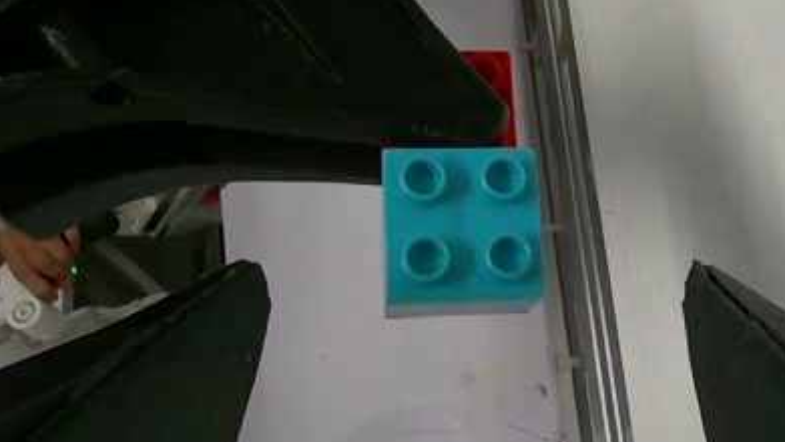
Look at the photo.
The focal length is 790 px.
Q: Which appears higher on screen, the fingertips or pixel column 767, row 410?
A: The fingertips.
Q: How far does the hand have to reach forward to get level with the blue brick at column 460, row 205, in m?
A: 0.015 metres.
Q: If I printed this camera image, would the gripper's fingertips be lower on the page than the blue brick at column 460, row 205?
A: Yes.
